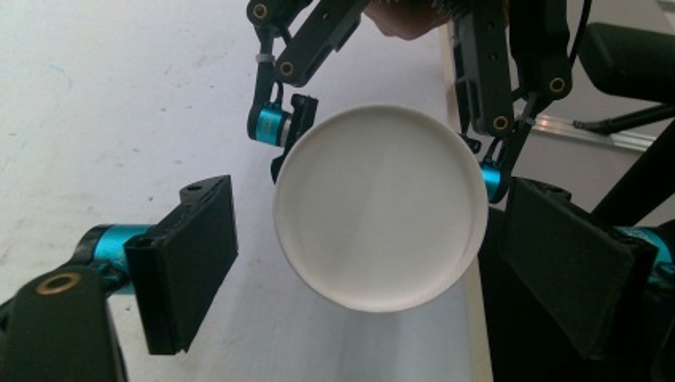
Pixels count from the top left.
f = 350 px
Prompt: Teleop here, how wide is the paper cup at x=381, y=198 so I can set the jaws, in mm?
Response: About 54mm

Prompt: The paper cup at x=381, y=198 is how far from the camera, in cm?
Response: About 8.7cm

